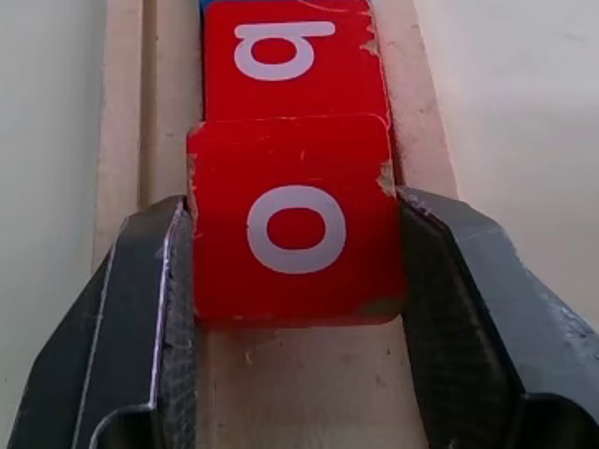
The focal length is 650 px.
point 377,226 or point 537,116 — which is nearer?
point 377,226

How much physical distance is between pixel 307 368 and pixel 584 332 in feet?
0.148

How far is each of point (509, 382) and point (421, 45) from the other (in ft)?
0.256

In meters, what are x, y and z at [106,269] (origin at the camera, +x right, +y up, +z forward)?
(-0.023, -0.005, 0.076)

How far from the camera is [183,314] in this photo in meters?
0.080

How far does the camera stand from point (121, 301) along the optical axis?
70mm

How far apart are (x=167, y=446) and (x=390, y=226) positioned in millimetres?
45

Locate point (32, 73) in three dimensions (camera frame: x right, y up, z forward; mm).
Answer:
(-52, 30, 121)

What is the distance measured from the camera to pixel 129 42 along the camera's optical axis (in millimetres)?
120

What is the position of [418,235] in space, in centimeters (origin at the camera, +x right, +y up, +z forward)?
(1.5, -0.1, 8.7)

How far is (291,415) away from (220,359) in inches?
0.53

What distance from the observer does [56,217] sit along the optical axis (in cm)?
11.0

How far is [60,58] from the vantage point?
0.404ft

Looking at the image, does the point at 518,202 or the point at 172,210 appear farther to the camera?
the point at 518,202

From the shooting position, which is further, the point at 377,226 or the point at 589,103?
the point at 589,103

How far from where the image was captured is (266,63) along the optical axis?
11.2cm

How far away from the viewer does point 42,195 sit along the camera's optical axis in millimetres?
112

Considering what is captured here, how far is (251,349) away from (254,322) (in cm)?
1.4

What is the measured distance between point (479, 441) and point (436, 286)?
0.019 m

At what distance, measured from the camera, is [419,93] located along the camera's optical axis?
0.119m

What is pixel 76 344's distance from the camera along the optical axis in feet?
0.213
